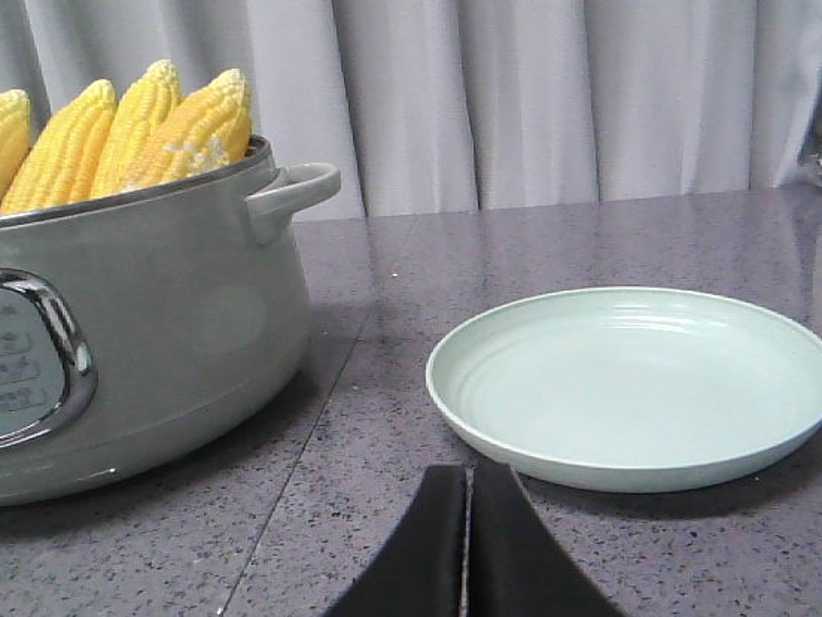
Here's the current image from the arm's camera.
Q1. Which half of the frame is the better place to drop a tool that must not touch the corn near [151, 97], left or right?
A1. Right

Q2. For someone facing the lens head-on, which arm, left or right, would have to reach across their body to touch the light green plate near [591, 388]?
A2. Right

